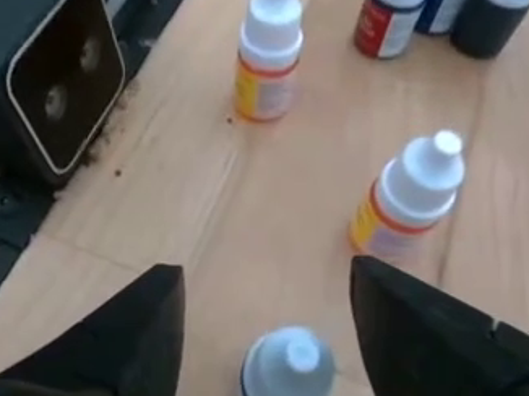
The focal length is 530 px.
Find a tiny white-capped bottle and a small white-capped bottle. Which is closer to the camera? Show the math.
Tiny white-capped bottle: pixel (271, 28), depth: about 14.2 cm
Small white-capped bottle: pixel (412, 193), depth: about 12.1 cm
Depths: 12.1 < 14.2
Answer: small white-capped bottle
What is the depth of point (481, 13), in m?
0.177
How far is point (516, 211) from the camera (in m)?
0.159
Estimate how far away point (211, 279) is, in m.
0.146
